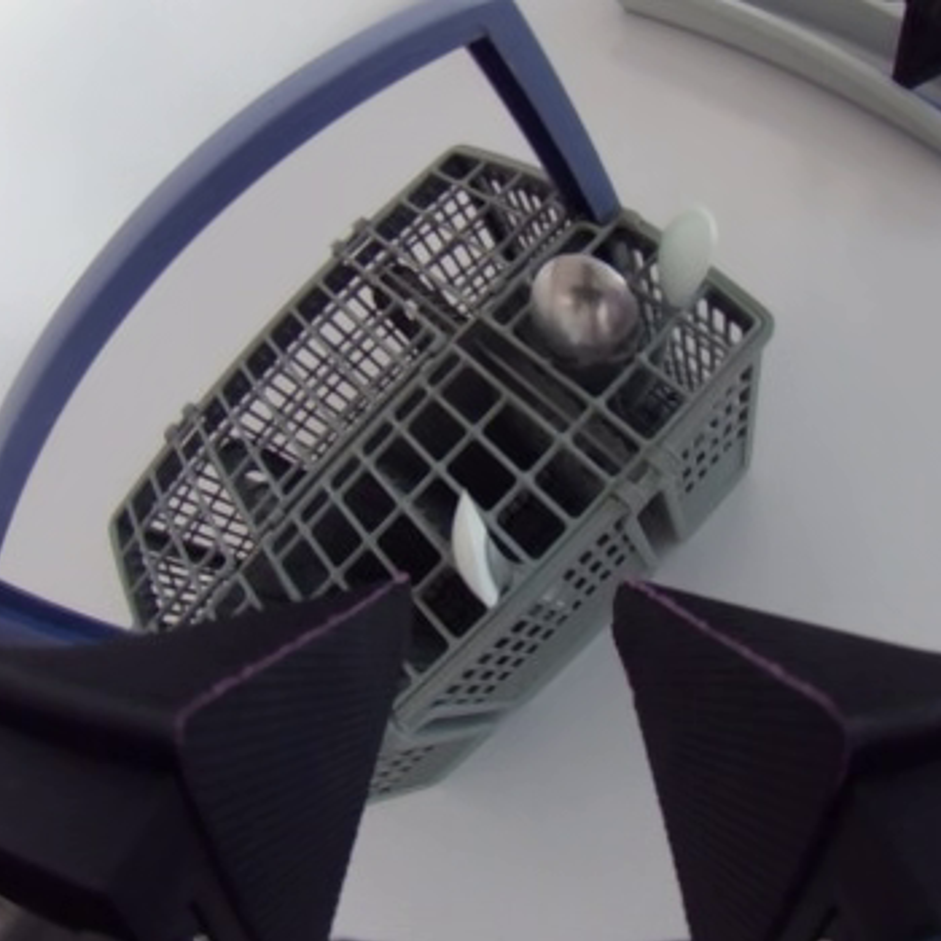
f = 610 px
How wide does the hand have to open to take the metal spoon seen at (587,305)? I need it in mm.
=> approx. 30 millimeters
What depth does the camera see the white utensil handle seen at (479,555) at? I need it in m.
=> approx. 0.135 meters
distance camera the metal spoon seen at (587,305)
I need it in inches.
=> approx. 5.9 inches
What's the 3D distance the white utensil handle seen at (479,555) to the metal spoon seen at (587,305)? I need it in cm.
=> approx. 6.6 centimeters
